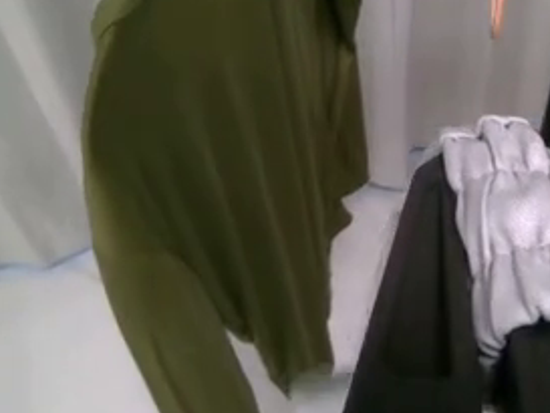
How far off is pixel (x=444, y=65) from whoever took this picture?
1356 millimeters
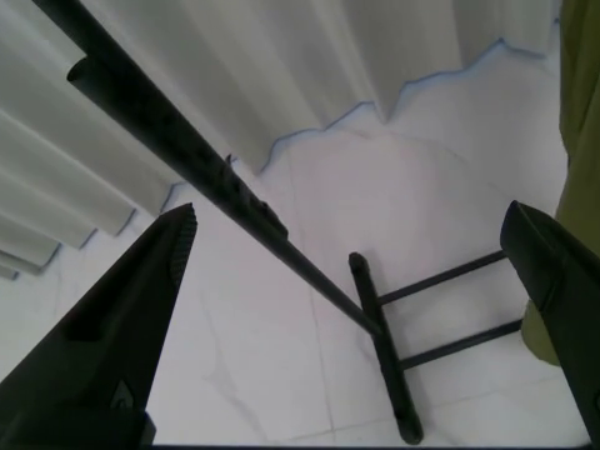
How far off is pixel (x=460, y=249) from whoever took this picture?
860 millimeters
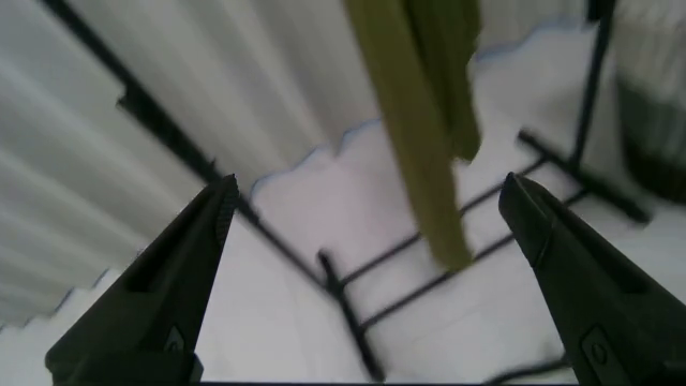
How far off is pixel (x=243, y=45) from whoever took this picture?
1037 millimeters
